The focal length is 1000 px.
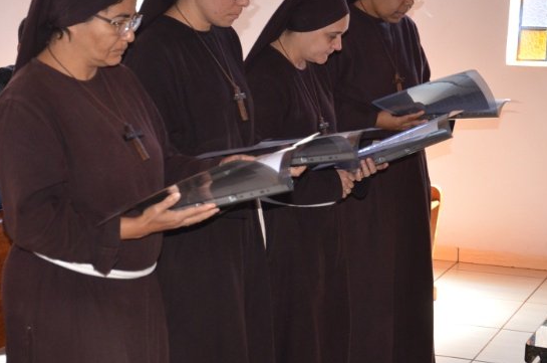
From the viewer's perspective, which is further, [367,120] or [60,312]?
[367,120]

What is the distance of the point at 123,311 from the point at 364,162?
4.91 ft

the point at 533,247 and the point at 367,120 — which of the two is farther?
the point at 533,247

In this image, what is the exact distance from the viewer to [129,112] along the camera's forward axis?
8.06 ft

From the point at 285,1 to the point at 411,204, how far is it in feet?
4.52

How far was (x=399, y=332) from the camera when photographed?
15.3 ft

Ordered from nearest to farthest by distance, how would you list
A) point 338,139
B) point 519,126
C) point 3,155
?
point 3,155 → point 338,139 → point 519,126

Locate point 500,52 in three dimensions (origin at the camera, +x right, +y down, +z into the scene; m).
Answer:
(1.61, -0.91, 7.20)

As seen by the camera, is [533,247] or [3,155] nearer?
[3,155]

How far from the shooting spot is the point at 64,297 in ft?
7.58

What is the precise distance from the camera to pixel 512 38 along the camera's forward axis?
7.28 meters

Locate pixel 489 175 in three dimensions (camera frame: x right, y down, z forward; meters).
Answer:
(1.56, -0.04, 7.31)

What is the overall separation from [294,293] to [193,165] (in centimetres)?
109

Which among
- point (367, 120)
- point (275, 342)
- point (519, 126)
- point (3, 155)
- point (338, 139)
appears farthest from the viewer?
point (519, 126)

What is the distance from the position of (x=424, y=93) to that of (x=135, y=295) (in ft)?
6.16

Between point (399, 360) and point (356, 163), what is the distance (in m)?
1.86

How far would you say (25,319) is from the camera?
2.30 metres

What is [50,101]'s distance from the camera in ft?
7.43

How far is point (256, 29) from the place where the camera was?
7.75 m

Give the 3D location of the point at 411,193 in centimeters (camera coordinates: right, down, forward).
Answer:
(63, 6, 458)

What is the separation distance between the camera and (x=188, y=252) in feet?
9.68

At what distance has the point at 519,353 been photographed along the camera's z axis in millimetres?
5452

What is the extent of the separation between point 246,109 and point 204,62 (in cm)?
22
